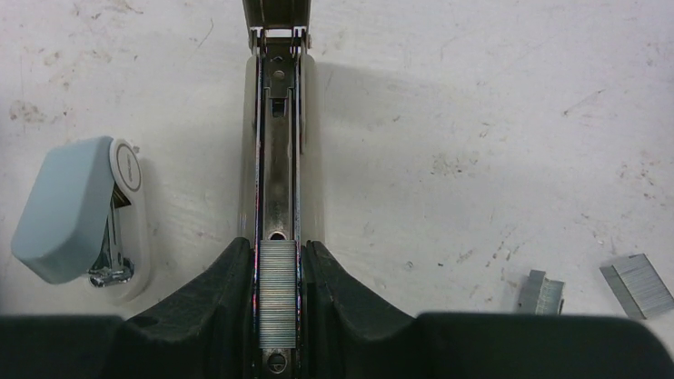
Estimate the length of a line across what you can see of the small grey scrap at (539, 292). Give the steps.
Actual span ≈ 1.4 cm
Opposite edges: (521, 291), (562, 294)
Span in the image = √((562 - 521)² + (294 - 291)²) = 41 px
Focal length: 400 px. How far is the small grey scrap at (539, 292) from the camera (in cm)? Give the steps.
Depth = focal length × actual span / span in the image = 400 × 1.4 / 41 = 13.7 cm
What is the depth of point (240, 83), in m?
0.189
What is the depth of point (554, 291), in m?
0.142
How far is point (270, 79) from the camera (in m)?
0.147
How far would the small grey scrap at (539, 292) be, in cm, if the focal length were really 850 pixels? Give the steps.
Depth = focal length × actual span / span in the image = 850 × 1.4 / 41 = 29.0 cm
